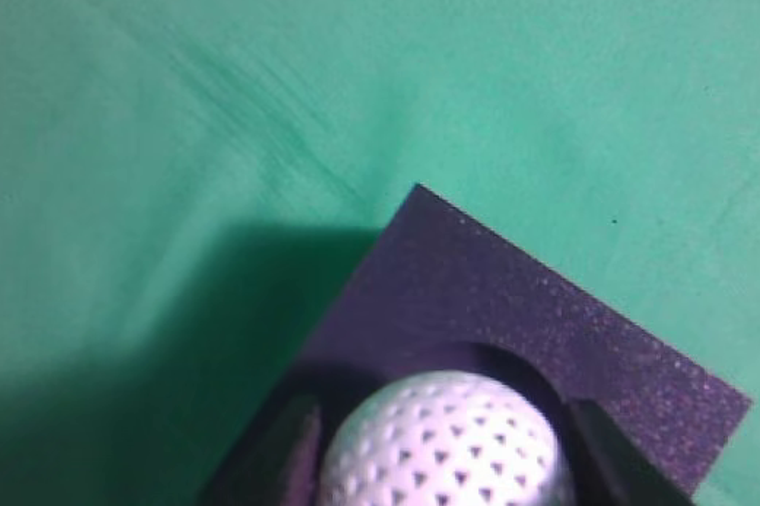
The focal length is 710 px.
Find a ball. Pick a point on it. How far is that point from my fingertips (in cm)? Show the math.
Where the fingertips would meet: pixel (439, 396), depth ~ 12.1 cm
Ball: pixel (447, 499), depth ~ 9.6 cm
Forward = object depth - fingertip depth = 9.6 - 12.1 = -2.5 cm
Right of the fingertips ~ 0.1 cm
Down from the fingertips ~ 0.8 cm
Total distance = sqrt(forward**2 + right**2 + down**2) = sqrt((-2.5)**2 + 0.1**2 + 0.8**2) = 2.6 cm
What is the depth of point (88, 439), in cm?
25.5
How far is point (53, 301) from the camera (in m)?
0.267
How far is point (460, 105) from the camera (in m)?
0.256
